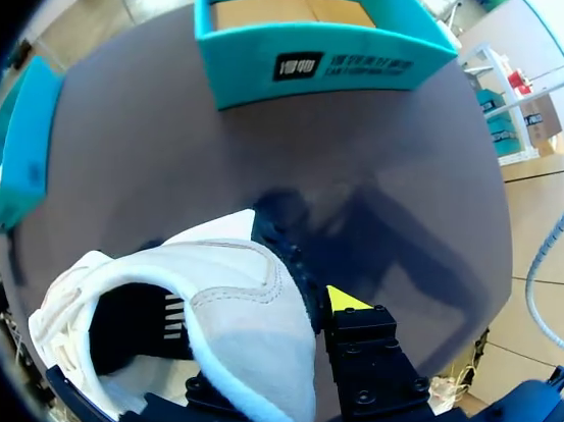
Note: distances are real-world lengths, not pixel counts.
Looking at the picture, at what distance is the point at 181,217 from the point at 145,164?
0.10 metres

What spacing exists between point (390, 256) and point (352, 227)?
81mm

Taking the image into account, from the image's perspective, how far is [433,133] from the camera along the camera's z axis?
1.049 ft

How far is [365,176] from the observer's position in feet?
0.96

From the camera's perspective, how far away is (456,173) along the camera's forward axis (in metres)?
0.32

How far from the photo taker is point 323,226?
11.15 inches

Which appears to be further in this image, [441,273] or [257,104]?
[441,273]

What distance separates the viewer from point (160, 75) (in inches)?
10.33

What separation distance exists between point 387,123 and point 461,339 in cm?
53.7

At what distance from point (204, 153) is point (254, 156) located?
0.226ft

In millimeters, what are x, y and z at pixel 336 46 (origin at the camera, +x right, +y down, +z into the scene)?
(54, -186, 184)

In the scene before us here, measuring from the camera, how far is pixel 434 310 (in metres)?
0.30

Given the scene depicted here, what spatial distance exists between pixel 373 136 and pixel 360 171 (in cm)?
6.8

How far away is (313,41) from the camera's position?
0.562ft

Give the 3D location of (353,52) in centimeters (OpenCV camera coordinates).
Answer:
(8.0, -19.3, 19.7)

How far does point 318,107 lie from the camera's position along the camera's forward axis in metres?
0.29

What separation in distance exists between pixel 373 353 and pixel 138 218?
0.30 meters

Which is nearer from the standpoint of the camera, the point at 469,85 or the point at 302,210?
the point at 302,210

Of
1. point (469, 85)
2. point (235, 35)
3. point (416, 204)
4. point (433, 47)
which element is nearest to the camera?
point (235, 35)

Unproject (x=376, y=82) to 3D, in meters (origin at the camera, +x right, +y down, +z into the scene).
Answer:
(0.149, -0.213, 0.280)

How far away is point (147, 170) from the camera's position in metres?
0.26

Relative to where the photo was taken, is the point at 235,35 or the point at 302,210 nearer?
the point at 235,35

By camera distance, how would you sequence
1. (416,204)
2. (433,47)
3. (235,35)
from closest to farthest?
1. (235,35)
2. (433,47)
3. (416,204)
